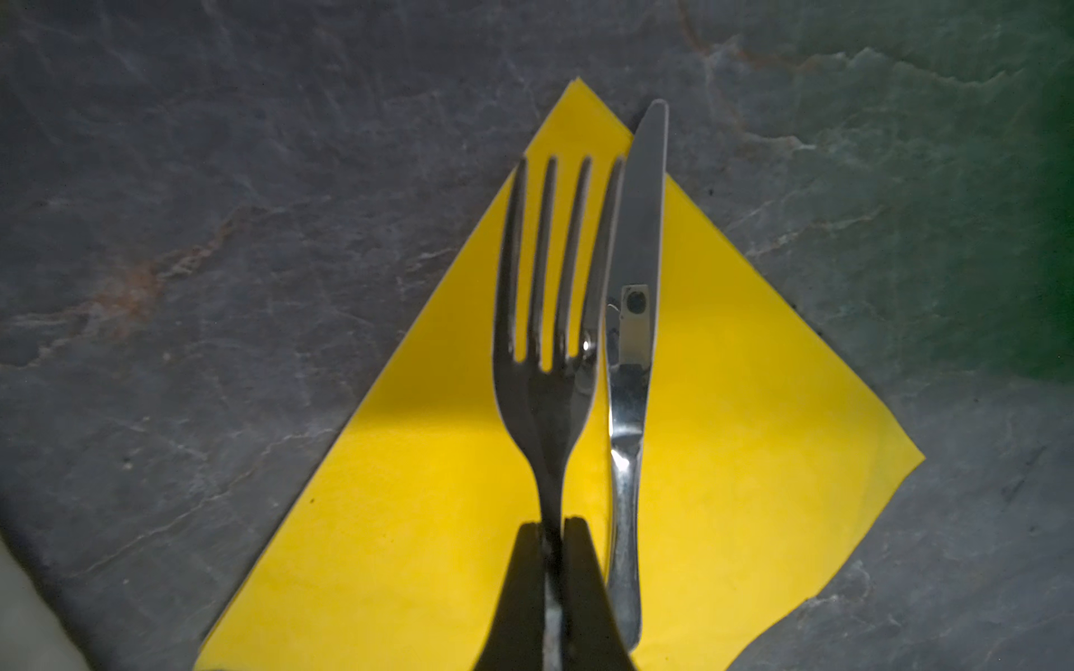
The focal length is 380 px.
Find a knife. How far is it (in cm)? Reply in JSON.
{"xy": [635, 253], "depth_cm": 10.8}
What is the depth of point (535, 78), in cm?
9.2
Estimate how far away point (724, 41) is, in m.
0.097
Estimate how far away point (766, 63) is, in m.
0.101
